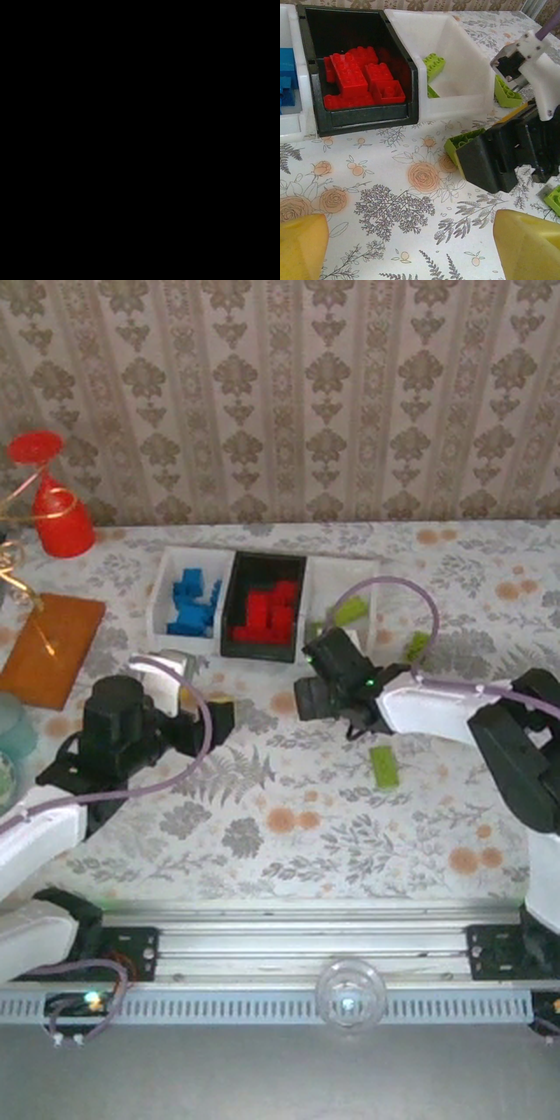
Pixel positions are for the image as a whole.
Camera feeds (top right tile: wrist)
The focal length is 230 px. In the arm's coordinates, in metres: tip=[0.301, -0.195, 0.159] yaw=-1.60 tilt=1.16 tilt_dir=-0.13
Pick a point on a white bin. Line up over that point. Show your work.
White bin: at (462, 99)
Where the gripper would land: (374, 279)
Offset right in the picture ≈ 0.096 m
Offset up in the picture ≈ 0.206 m
Picture right, in the arm's axes = (cos(yaw), sin(yaw)) = (cos(-1.60), sin(-1.60)) = (-0.029, -1.000)
Picture up, in the arm's axes = (-sin(yaw), cos(yaw)) = (1.000, -0.029)
Move = offset right × picture right + offset up × picture up = 0.096 × (-0.029, -1.000) + 0.206 × (1.000, -0.029) = (0.203, -0.102) m
Goal = tip + move = (0.301, -0.195) + (0.203, -0.102) = (0.504, -0.297) m
Distance to move = √(0.203² + (-0.102)²) = 0.227 m
Lined up before moving (within 0.02 m)? 0.227 ≥ 0.02, so no
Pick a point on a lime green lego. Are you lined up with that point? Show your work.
Lime green lego: at (433, 63)
Where the gripper would land: (374, 279)
Offset right in the picture ≈ 0.069 m
Offset up in the picture ≈ 0.313 m
Picture right, in the arm's axes = (cos(yaw), sin(yaw)) = (cos(-1.60), sin(-1.60)) = (-0.029, -1.000)
Picture up, in the arm's axes = (-sin(yaw), cos(yaw)) = (1.000, -0.029)
Move = offset right × picture right + offset up × picture up = 0.069 × (-0.029, -1.000) + 0.313 × (1.000, -0.029) = (0.311, -0.078) m
Goal = tip + move = (0.301, -0.195) + (0.311, -0.078) = (0.612, -0.273) m
Distance to move = √(0.311² + (-0.078)²) = 0.321 m
Lined up (within 0.02 m)? 0.321 ≥ 0.02, so no
